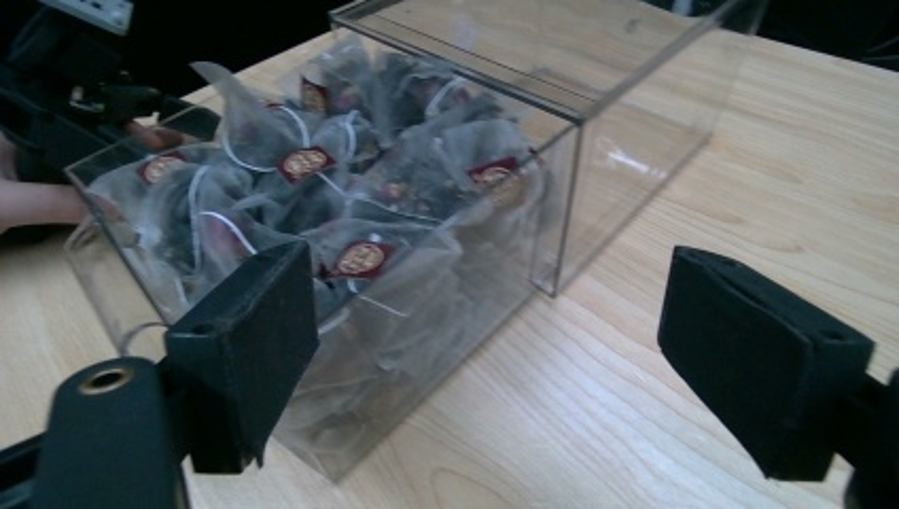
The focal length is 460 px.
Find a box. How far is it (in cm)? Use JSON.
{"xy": [607, 73], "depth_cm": 35.6}
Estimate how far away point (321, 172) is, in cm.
17.3
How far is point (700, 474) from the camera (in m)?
0.185
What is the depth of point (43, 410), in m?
0.226
